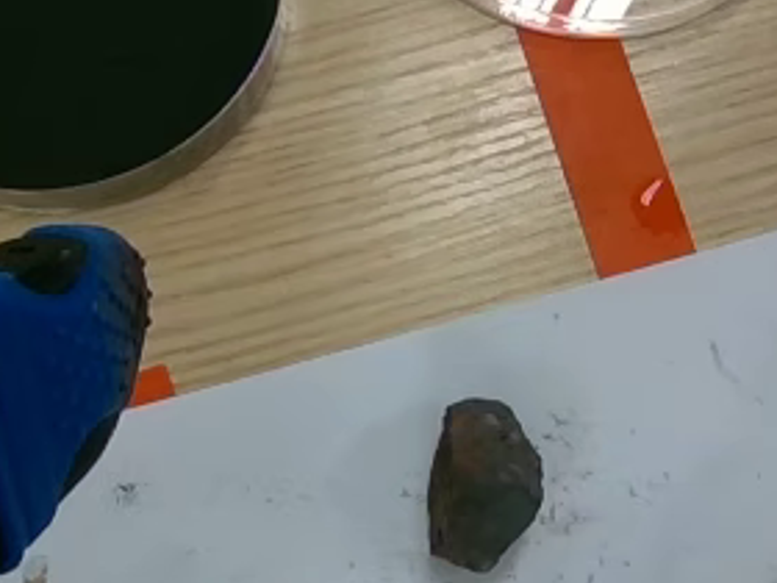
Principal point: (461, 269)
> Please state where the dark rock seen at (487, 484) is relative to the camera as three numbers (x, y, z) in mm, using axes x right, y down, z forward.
(4, 35, 180)
